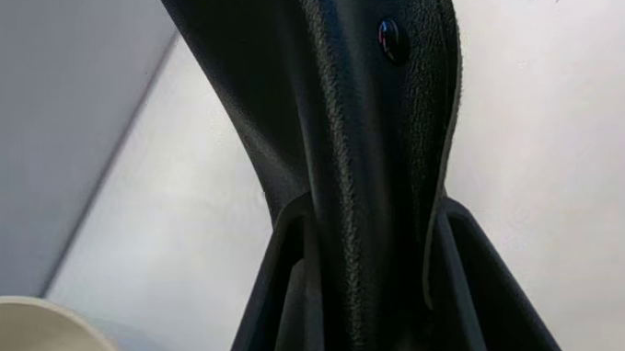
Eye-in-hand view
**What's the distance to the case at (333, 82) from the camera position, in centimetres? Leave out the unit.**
9.5

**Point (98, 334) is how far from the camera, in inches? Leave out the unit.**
7.5

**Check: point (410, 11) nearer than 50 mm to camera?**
No

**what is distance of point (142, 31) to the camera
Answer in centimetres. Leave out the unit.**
27.0

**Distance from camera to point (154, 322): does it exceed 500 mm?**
No

